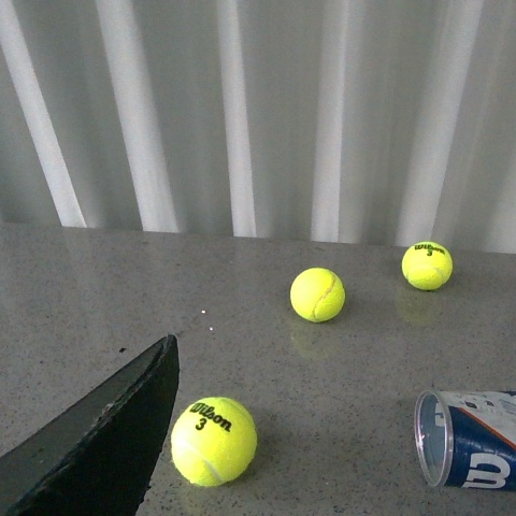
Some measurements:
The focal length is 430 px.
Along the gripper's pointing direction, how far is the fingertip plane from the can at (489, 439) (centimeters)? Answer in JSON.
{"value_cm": 12.6}
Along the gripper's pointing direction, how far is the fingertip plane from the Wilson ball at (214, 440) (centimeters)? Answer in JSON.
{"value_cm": 13.3}
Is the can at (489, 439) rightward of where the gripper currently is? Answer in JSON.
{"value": true}
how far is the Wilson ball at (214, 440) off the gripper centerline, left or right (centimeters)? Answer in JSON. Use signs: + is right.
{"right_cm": -8.1}
